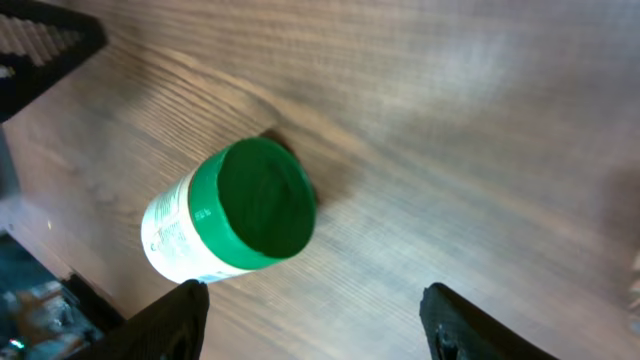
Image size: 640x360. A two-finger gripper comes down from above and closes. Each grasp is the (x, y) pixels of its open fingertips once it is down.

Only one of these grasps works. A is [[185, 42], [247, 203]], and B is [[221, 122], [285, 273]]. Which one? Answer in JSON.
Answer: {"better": "B", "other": "finger_hits_object"}

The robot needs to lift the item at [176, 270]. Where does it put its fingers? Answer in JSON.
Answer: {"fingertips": [[187, 153], [254, 275]]}

